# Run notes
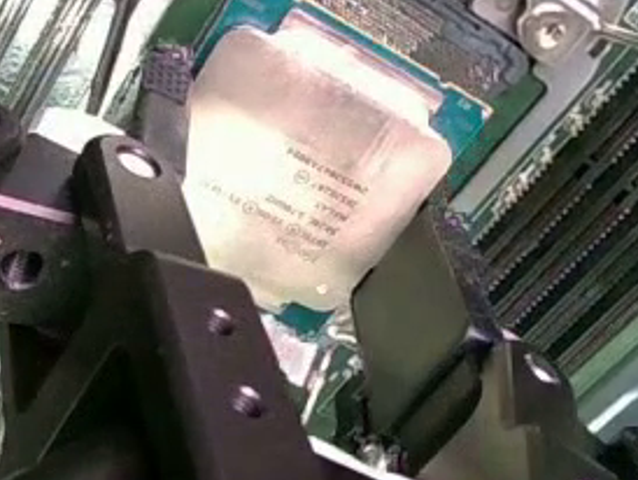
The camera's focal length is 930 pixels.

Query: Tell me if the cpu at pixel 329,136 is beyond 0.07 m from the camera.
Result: yep
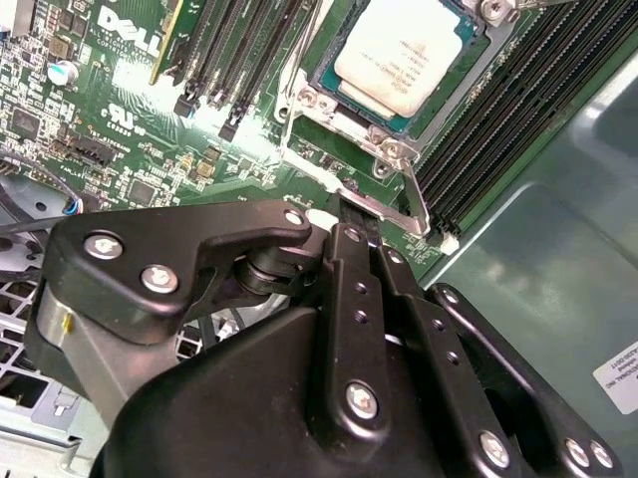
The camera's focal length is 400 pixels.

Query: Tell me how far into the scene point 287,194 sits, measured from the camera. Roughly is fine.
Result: 0.21 m
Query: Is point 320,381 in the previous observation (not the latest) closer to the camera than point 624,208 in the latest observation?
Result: nope
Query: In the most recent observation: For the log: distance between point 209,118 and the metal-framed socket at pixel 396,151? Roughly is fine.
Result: 0.09 m
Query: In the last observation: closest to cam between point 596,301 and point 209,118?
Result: point 596,301
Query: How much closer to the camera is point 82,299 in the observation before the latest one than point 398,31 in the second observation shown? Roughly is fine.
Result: 0.05 m
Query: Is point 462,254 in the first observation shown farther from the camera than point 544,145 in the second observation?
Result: nope
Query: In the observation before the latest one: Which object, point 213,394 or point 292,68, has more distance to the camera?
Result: point 292,68
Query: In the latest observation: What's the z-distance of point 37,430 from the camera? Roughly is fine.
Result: 0.18 m
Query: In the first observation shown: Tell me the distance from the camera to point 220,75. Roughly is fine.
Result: 0.14 m
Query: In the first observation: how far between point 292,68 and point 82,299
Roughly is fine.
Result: 0.05 m
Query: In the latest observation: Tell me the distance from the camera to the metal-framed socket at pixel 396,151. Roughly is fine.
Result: 0.19 m
